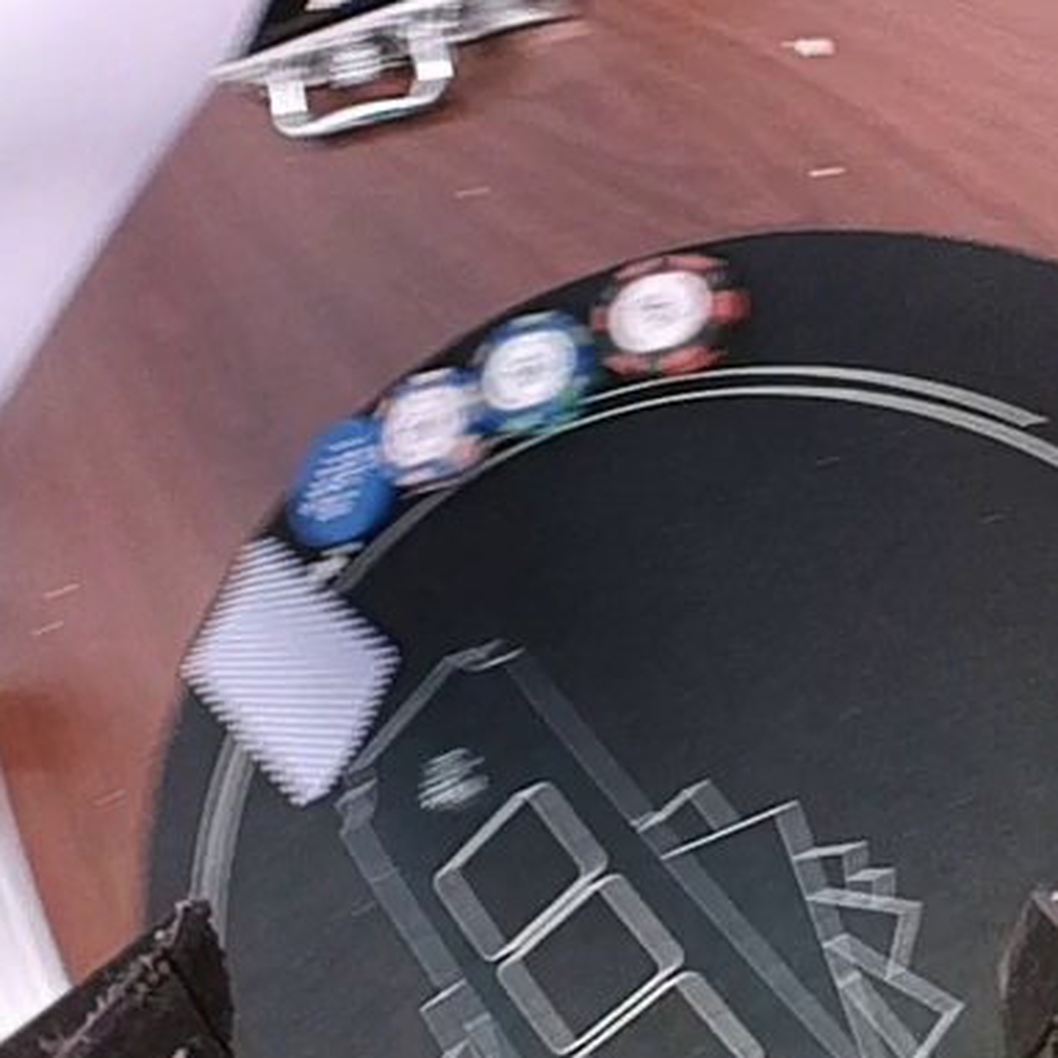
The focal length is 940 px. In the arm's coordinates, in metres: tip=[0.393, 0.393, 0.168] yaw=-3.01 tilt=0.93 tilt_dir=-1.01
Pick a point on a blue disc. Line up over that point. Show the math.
Blue disc: at (339, 499)
Where the gripper would land: (911, 892)
Error right in the image ≈ -0.190 m
Error up in the image ≈ 0.138 m
Image right, in the arm's axes = (cos(yaw), sin(yaw)) = (cos(-3.01), sin(-3.01)) = (-0.991, -0.131)
Image up, in the arm's axes = (-sin(yaw), cos(yaw)) = (0.131, -0.991)
Move = error right × image right + error up × image up = -0.190 × (-0.991, -0.131) + 0.138 × (0.131, -0.991) = (0.206, -0.112) m
Goal = tip + move = (0.393, 0.393) + (0.206, -0.112) = (0.599, 0.281) m
Distance to move = √(0.206² + (-0.112)²) = 0.234 m
Lined up already (within 0.02 m)? 0.234 ≥ 0.02, so no
